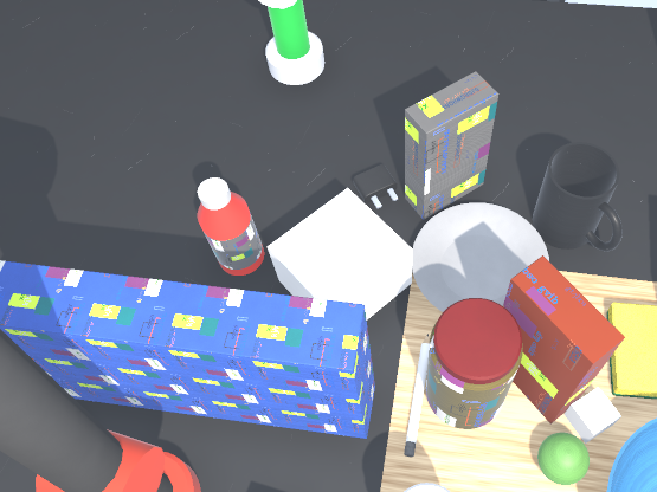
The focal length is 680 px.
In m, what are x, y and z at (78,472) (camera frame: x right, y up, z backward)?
(-0.167, -0.153, -0.475)

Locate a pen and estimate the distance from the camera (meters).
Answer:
(417,399), 0.677 meters

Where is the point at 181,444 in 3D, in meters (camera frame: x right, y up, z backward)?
(-0.145, -0.198, -0.693)

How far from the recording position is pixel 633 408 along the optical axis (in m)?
0.66

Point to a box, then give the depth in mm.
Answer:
(556, 338), 537 mm

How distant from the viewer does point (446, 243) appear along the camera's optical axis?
2.516 ft

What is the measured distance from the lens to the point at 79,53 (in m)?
0.98

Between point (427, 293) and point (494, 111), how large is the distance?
20.5 cm

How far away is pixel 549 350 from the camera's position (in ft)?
1.84

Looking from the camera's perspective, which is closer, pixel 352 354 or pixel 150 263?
pixel 352 354

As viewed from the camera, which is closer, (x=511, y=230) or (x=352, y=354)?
(x=352, y=354)

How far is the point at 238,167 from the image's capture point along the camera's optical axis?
2.813 feet

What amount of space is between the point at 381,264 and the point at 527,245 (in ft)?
0.60

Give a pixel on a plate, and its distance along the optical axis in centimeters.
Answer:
(472, 253), 75.9 centimeters

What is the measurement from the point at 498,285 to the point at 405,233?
12.5 centimetres

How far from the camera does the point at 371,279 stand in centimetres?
67.1

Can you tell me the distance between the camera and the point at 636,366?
0.65m

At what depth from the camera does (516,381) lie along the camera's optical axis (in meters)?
0.67

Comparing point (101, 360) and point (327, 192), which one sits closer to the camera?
point (101, 360)

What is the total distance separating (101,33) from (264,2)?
1.027ft

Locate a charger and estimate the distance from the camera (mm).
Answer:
(375, 185), 802 mm
